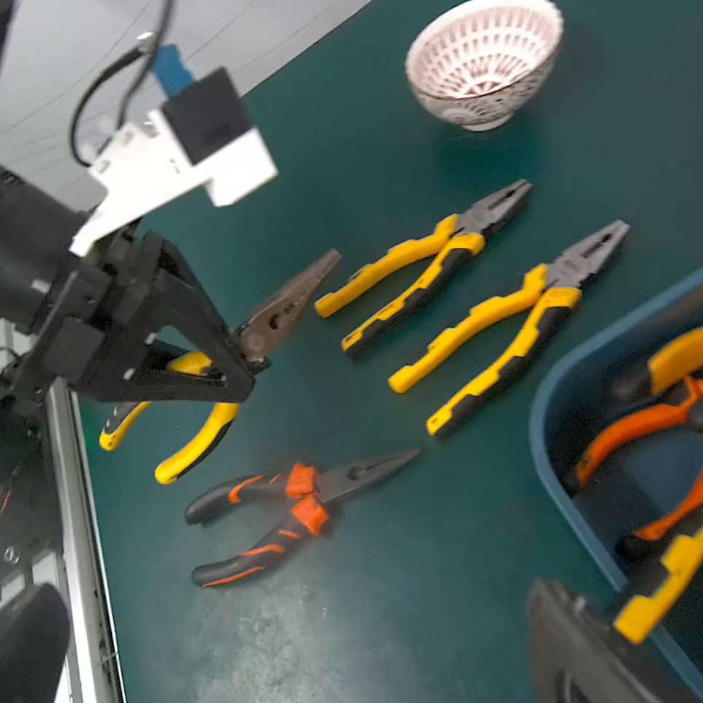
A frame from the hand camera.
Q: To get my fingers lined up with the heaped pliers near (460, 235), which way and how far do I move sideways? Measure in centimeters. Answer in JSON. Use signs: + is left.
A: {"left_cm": -12.8}
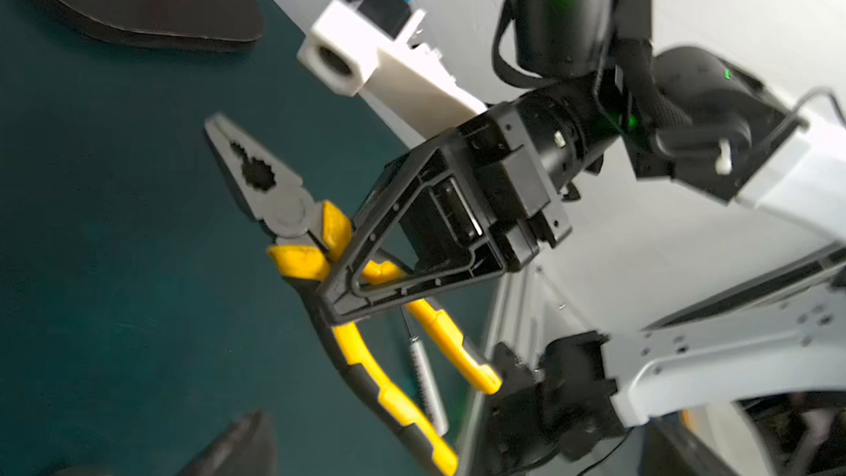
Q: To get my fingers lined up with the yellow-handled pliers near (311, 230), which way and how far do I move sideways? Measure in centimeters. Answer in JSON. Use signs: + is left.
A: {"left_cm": 6.3}
